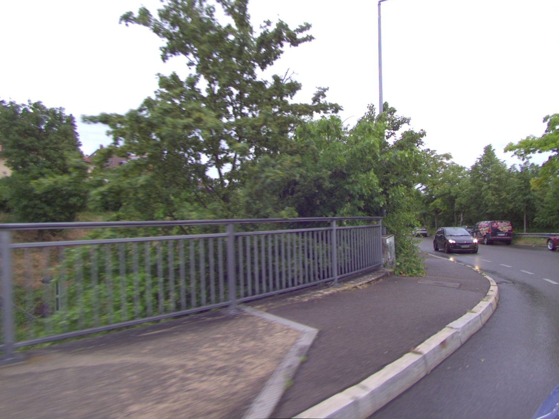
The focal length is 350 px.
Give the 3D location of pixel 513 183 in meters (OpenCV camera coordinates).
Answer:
(19.43, -2.08, 27.78)

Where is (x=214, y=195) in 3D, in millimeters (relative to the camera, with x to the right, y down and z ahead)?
(-1358, -295, 7359)

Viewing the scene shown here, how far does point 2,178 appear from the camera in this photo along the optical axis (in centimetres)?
3018

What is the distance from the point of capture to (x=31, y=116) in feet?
101

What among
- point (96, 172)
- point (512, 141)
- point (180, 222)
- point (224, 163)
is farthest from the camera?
point (512, 141)

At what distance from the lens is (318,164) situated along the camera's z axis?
8031 mm

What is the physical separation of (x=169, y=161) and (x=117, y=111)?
1234mm

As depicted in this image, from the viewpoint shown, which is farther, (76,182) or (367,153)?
(367,153)

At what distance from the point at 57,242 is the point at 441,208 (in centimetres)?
5439

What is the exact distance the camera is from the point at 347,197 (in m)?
8.55

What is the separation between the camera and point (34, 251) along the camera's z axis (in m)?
3.34

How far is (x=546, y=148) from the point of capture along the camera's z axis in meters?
18.9

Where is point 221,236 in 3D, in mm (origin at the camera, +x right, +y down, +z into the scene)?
(-759, 339, 4643)

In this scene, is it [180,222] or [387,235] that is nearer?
[180,222]

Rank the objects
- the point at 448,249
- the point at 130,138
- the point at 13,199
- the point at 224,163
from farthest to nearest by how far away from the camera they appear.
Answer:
the point at 13,199 > the point at 448,249 > the point at 224,163 > the point at 130,138

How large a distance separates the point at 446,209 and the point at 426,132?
44.6 m

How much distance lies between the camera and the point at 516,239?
2747cm

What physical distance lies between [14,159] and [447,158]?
5053 cm

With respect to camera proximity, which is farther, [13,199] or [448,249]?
[13,199]

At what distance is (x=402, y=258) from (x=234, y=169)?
4.56 meters

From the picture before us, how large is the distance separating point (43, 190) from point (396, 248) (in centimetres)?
780

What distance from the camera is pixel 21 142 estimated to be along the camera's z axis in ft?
96.9

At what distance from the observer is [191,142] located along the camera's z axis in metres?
7.32
